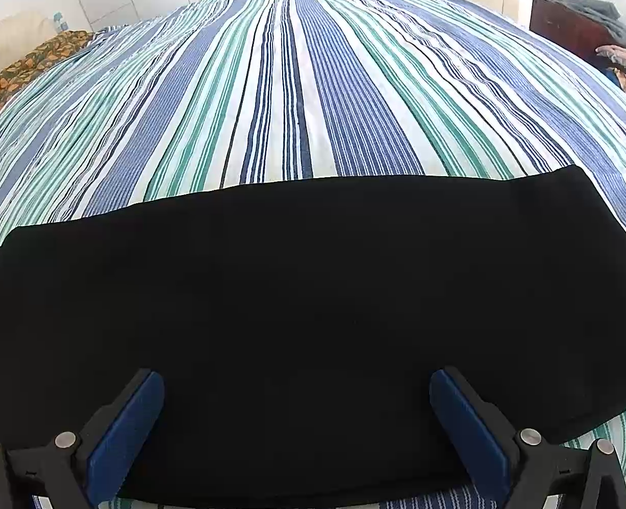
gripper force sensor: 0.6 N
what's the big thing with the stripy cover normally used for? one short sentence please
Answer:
it's normally used for sleeping on.
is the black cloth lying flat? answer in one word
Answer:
yes
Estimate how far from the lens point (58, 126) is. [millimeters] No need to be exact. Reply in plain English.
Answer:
424 mm, roughly.
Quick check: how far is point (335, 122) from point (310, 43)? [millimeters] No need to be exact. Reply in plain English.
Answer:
About 239 mm.
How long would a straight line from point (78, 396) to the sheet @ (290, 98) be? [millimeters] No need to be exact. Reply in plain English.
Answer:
My estimate is 296 mm.
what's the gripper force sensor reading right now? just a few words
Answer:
it reads 0.6 N
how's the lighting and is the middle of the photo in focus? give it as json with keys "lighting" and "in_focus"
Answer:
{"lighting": "bright", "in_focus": true}
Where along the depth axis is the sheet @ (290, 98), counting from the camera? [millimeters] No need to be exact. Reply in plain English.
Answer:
About 282 mm from the camera.
